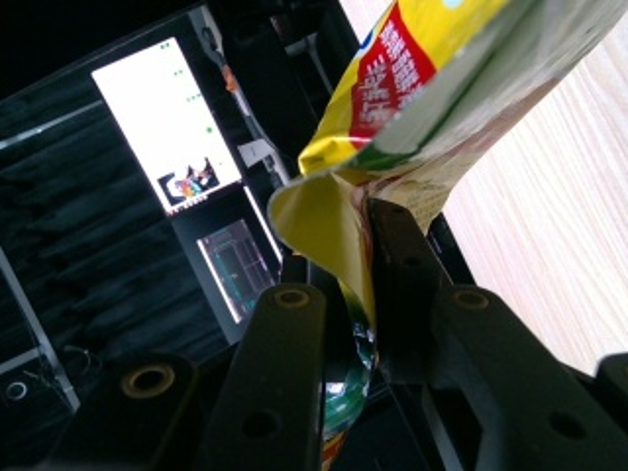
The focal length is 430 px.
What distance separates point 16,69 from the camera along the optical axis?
4.694 ft

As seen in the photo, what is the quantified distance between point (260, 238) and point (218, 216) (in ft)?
0.774

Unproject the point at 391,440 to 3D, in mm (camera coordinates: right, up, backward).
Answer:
(322, -851, -1751)

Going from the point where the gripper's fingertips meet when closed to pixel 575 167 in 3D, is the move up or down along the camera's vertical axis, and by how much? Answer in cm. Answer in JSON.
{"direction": "up", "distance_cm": 5.2}

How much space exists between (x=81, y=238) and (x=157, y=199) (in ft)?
3.013

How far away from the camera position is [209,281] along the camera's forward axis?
218.0 centimetres

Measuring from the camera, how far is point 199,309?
2692mm

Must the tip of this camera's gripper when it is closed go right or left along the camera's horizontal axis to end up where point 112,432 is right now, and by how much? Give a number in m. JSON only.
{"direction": "left", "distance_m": 0.038}

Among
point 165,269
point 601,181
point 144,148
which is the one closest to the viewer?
point 601,181

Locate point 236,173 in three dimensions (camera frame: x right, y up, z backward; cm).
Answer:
(-38.6, 30.9, -214.5)

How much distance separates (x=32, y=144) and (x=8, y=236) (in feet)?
1.987

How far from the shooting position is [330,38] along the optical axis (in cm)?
166.8

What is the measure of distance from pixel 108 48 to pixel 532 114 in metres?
1.545

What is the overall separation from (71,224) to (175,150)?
43.04 inches

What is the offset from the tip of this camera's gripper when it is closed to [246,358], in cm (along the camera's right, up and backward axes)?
(-2.3, -1.6, 4.8)

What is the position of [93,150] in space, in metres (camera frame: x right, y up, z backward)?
(-1.406, 0.544, -2.749)

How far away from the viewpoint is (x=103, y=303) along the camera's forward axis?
270.2 cm

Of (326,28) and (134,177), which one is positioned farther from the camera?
(134,177)

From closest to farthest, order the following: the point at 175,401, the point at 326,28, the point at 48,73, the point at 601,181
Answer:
the point at 175,401
the point at 601,181
the point at 48,73
the point at 326,28

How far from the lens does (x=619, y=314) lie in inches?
13.06

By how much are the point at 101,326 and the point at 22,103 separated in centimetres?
153.5

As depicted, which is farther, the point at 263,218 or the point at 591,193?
the point at 263,218

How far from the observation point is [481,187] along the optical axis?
45.0 centimetres

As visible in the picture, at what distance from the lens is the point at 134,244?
2.715 m

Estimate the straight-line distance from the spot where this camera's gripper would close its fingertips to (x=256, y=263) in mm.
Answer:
2085

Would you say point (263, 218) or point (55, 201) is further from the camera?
point (55, 201)

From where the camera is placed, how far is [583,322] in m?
0.383
